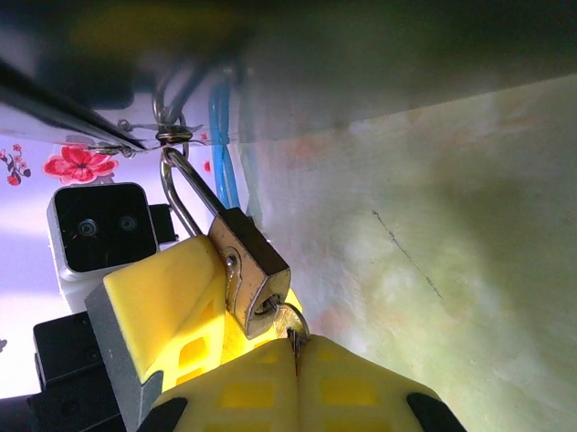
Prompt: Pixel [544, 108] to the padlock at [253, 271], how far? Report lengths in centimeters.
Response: ~6.9 centimeters

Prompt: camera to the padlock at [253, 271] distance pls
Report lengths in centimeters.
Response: ~8.9 centimeters

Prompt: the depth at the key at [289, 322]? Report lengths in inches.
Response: ~3.8 inches

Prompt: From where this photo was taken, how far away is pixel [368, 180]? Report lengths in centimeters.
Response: ~12.3 centimeters

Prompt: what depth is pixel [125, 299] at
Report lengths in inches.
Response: ~4.0 inches

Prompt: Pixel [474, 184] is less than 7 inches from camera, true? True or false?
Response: True

